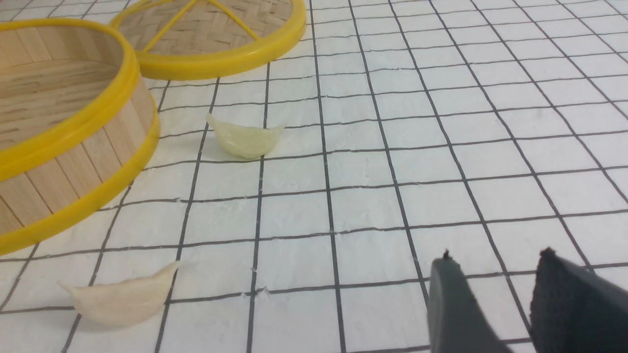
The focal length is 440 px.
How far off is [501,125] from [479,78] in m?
0.076

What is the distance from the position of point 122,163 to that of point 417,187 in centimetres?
21.4

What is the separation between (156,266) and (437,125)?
239 millimetres

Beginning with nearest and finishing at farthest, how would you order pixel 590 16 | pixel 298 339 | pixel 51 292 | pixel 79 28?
pixel 298 339 < pixel 51 292 < pixel 79 28 < pixel 590 16

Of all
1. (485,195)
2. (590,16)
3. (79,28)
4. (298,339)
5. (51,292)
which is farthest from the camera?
(590,16)

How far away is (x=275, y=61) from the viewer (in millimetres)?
468

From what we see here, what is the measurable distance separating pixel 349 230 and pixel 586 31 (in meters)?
0.371

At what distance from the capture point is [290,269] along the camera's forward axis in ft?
0.881

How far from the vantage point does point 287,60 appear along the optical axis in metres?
0.469

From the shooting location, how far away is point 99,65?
413 millimetres

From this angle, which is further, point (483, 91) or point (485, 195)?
point (483, 91)

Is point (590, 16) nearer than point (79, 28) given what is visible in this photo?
No

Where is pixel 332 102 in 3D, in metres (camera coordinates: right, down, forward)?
(0.008, -0.075, 0.403)

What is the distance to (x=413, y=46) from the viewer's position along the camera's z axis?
472 mm

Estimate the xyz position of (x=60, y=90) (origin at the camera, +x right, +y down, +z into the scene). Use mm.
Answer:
(-227, -81, 386)

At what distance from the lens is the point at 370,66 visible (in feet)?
1.466

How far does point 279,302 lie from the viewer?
25.2cm

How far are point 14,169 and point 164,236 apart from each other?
0.094m

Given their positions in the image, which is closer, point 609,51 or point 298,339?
point 298,339

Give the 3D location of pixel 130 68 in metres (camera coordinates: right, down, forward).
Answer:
(-0.144, -0.087, 0.335)

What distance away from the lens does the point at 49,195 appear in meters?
0.288

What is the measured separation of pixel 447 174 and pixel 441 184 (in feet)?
0.037

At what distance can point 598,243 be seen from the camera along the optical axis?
0.270 meters
